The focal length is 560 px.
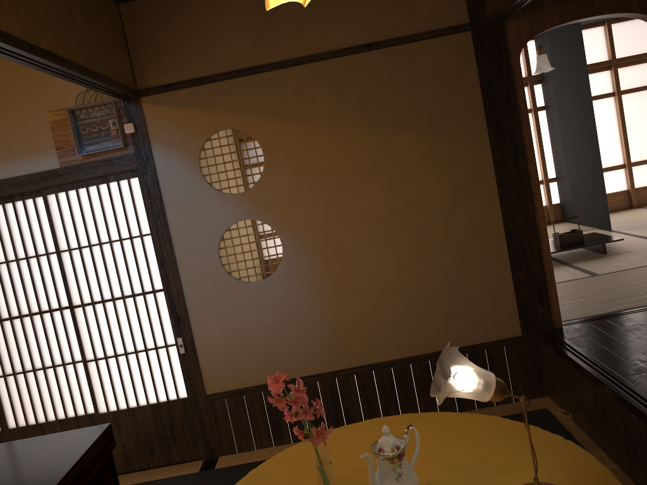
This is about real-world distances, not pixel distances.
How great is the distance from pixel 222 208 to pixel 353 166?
895 mm

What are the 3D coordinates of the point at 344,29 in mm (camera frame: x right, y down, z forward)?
(133, -1242, 3531)

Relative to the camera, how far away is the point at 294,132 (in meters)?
3.60

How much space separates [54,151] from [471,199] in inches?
107

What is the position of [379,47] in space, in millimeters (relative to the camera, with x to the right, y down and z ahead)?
(353, -1128, 3535)

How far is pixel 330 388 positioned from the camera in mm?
3743

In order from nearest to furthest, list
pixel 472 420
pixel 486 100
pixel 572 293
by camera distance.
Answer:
1. pixel 472 420
2. pixel 486 100
3. pixel 572 293

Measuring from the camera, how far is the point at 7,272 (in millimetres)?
5652

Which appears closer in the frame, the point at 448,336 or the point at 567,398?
the point at 567,398

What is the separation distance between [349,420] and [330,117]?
6.61ft

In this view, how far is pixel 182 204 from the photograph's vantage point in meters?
3.65

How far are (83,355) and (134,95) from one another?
176 centimetres

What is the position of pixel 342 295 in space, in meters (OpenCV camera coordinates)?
(0.12, 0.46, 3.69)

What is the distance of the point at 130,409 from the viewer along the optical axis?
12.4 ft

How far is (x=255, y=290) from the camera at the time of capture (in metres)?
3.69

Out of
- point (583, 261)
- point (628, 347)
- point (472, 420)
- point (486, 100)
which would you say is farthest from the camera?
point (583, 261)

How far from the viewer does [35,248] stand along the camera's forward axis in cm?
373

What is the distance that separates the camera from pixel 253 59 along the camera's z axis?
355 cm

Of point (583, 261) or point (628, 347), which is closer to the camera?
point (628, 347)

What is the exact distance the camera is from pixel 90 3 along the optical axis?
306 centimetres

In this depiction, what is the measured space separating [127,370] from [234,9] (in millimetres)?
3669

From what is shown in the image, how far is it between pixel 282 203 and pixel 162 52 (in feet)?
4.00

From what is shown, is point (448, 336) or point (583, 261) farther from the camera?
point (583, 261)
